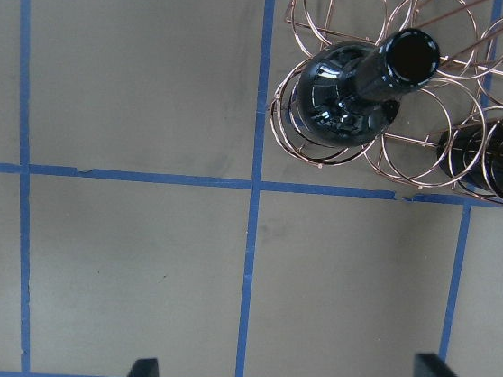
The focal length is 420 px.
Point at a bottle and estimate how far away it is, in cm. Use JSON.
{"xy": [352, 87], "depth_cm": 24.7}
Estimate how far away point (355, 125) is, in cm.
27.7
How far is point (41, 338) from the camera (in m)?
0.471
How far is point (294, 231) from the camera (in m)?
0.461
